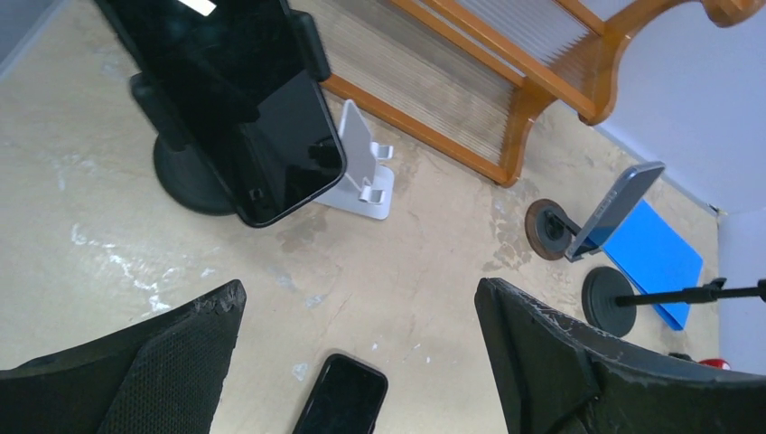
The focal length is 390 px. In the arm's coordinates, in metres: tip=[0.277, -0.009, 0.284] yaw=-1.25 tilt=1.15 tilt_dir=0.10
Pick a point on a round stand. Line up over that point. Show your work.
Round stand: at (190, 183)
Spot straight below the gripper: (257, 310)
Gap right in the image ≈ -0.075 m
Gap up in the image ≈ 0.114 m
Image right, in the arm's axes = (cos(yaw), sin(yaw)) = (cos(-1.25), sin(-1.25)) = (0.315, -0.949)
Image up, in the arm's axes = (-sin(yaw), cos(yaw)) = (0.949, 0.315)
Move = gap right * image right + gap up * image up = -0.075 * (0.315, -0.949) + 0.114 * (0.949, 0.315) = (0.085, 0.107) m
New position = tip + move = (0.277, -0.009) + (0.085, 0.107) = (0.362, 0.098) m
Distance to move = sqrt(0.085^2 + 0.107^2) = 0.137 m
Already lined up (within 0.02 m)? 0.137 >= 0.02, so no
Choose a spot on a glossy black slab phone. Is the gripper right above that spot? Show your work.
Glossy black slab phone: at (216, 54)
Spot straight below the gripper: (257, 310)
Gap right in the image ≈ -0.064 m
Gap up in the image ≈ 0.106 m
Image right, in the arm's axes = (cos(yaw), sin(yaw)) = (cos(-1.25), sin(-1.25)) = (0.315, -0.949)
Image up, in the arm's axes = (-sin(yaw), cos(yaw)) = (0.949, 0.315)
Move = gap right * image right + gap up * image up = -0.064 * (0.315, -0.949) + 0.106 * (0.949, 0.315) = (0.080, 0.094) m
New position = tip + move = (0.277, -0.009) + (0.080, 0.094) = (0.357, 0.085) m
Distance to move = sqrt(0.080^2 + 0.094^2) = 0.123 m
Lined up (within 0.02 m)? 0.123 >= 0.02, so no
